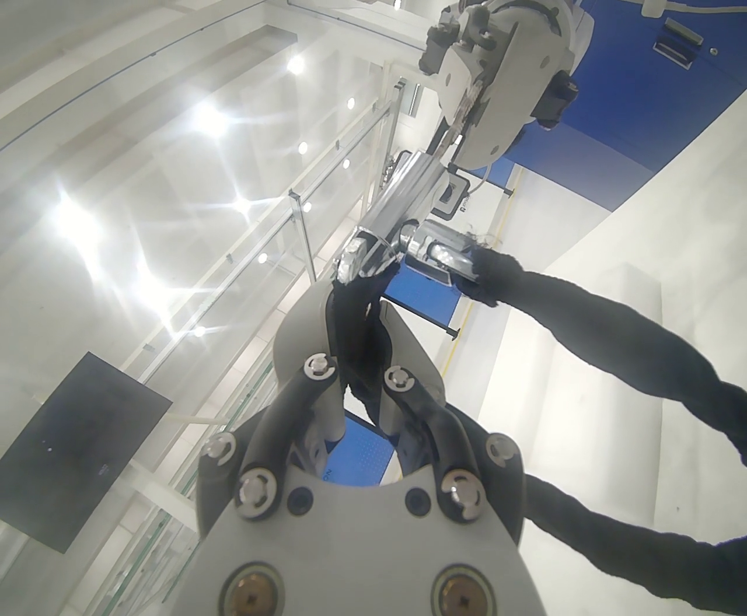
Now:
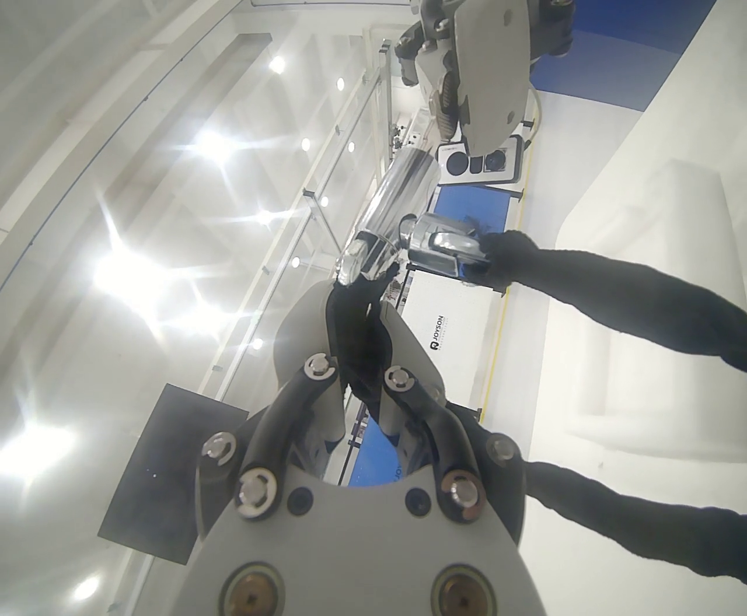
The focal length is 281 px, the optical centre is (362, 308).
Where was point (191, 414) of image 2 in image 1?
[106, 391]
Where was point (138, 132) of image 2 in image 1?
[135, 83]
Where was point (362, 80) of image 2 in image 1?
[372, 107]
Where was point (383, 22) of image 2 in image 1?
[404, 61]
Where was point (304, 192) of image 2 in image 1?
[290, 193]
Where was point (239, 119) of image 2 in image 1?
[243, 104]
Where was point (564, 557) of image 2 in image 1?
hidden
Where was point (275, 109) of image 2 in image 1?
[282, 106]
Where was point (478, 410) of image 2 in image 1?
hidden
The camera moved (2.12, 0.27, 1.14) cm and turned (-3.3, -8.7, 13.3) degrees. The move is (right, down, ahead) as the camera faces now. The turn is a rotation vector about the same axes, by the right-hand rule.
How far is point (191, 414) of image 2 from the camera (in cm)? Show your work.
Match in image 1: (106, 391)
Lens distortion: too large to triangulate
Estimated depth ~ 295.3 cm
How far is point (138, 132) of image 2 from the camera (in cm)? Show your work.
Match in image 1: (135, 83)
Lens distortion: too large to triangulate
Estimated depth ~ 273.9 cm
